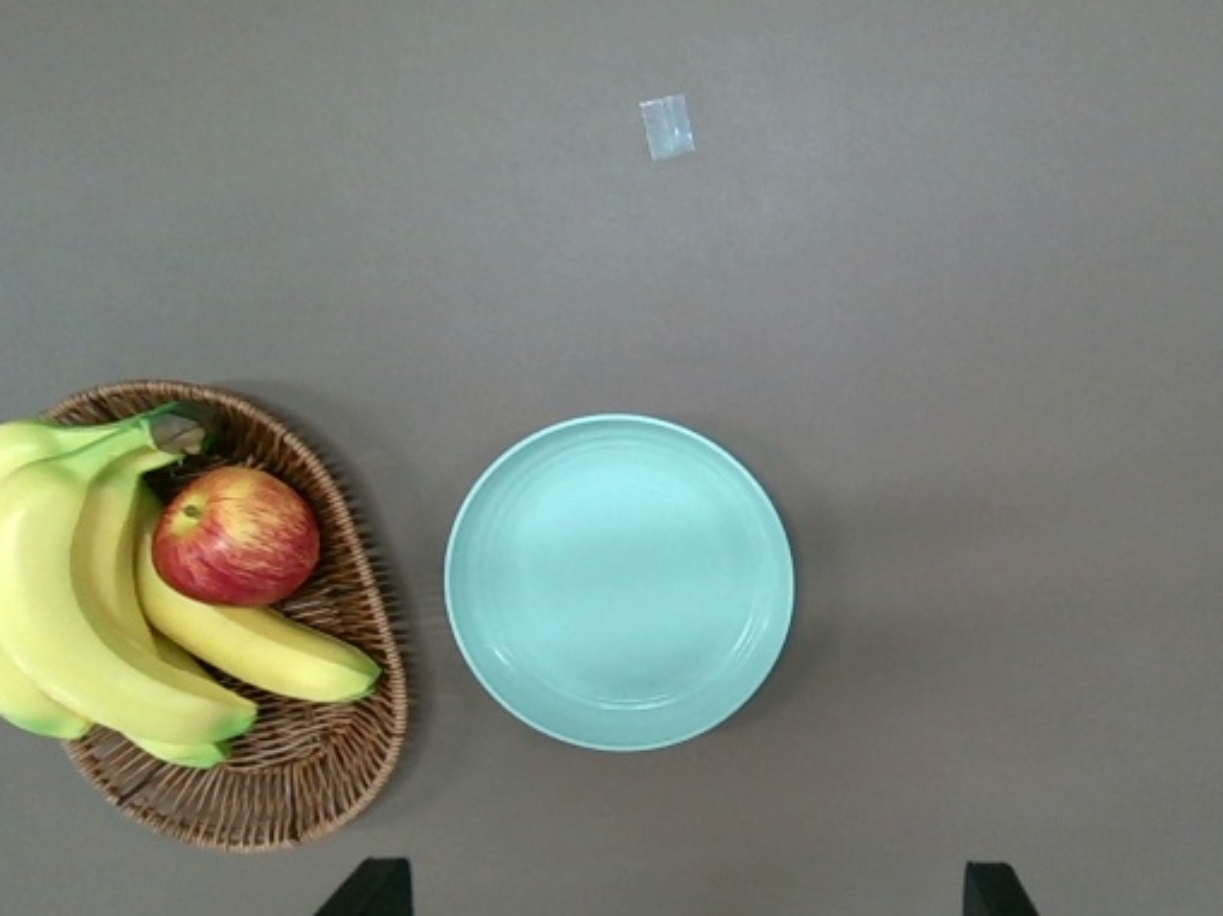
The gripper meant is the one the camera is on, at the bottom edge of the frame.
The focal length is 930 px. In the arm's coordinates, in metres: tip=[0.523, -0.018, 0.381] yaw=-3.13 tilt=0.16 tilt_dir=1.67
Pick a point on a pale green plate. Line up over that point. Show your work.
Pale green plate: pixel (618, 580)
Going straight down, the gripper lands at: (722, 479)
Error right in the picture ≈ -0.063 m
Error up in the picture ≈ -0.061 m
Picture right, in the arm's axes = (cos(yaw), sin(yaw)) = (cos(-3.13), sin(-3.13)) = (-1.000, -0.012)
Picture up, in the arm's axes = (-sin(yaw), cos(yaw)) = (0.012, -1.000)
Move = error right × picture right + error up × picture up = -0.063 × (-1.000, -0.012) + (-0.061) × (0.012, -1.000) = (0.062, 0.062) m
New position = tip + move = (0.523, -0.018) + (0.062, 0.062) = (0.585, 0.044) m
Distance to move = √(0.062² + 0.062²) = 0.088 m
Already lined up (within 0.02 m)? 0.088 ≥ 0.02, so no
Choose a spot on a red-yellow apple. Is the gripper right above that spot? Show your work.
Red-yellow apple: pixel (234, 537)
Going straight down, the gripper lands at: (722, 479)
Error right in the picture ≈ -0.245 m
Error up in the picture ≈ -0.012 m
Picture right, in the arm's axes = (cos(yaw), sin(yaw)) = (cos(-3.13), sin(-3.13)) = (-1.000, -0.012)
Picture up, in the arm's axes = (-sin(yaw), cos(yaw)) = (0.012, -1.000)
Move = error right × picture right + error up × picture up = -0.245 × (-1.000, -0.012) + (-0.012) × (0.012, -1.000) = (0.245, 0.015) m
New position = tip + move = (0.523, -0.018) + (0.245, 0.015) = (0.768, -0.003) m
Distance to move = √(0.245² + 0.015²) = 0.245 m
Lined up (within 0.02 m)? 0.245 ≥ 0.02, so no
